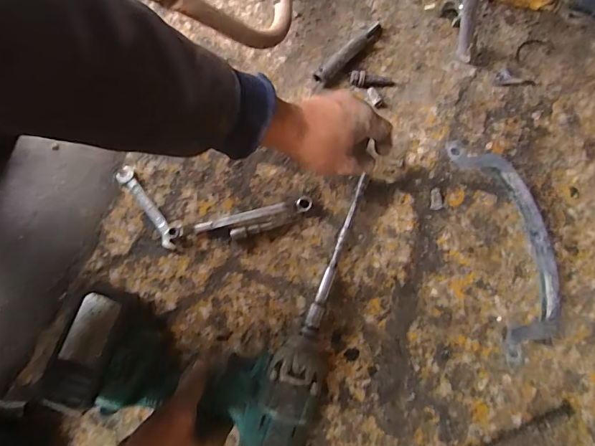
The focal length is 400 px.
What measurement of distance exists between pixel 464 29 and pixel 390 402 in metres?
0.442

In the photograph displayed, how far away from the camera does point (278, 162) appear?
0.494m

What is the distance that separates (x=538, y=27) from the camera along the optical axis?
1.775ft

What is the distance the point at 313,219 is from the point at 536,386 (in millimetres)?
302

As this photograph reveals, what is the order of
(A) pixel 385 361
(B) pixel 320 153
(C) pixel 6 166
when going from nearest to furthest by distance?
1. (B) pixel 320 153
2. (A) pixel 385 361
3. (C) pixel 6 166

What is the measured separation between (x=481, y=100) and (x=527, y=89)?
0.064 meters

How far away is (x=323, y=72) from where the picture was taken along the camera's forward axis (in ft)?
1.640

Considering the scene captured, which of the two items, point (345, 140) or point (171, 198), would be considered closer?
point (345, 140)

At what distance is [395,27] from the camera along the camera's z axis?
21.32 inches

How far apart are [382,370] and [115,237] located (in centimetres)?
33.8

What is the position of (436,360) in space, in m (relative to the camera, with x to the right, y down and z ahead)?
(0.152, 0.150, 0.441)

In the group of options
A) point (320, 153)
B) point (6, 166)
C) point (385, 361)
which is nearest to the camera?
point (320, 153)

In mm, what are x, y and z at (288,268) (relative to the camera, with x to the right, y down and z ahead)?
(-11, 52, 464)

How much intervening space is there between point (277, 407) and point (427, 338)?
18.4 centimetres

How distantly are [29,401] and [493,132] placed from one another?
612mm

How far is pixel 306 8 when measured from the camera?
1.796 ft

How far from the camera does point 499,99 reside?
0.517 m

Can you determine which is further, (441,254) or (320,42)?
(320,42)

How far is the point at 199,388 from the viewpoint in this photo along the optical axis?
37.2 centimetres

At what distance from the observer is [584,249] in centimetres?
47.0

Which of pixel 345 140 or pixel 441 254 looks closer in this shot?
pixel 345 140

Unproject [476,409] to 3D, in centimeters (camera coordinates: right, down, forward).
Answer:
(19.0, 19.8, 42.9)

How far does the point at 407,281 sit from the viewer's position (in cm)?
46.3
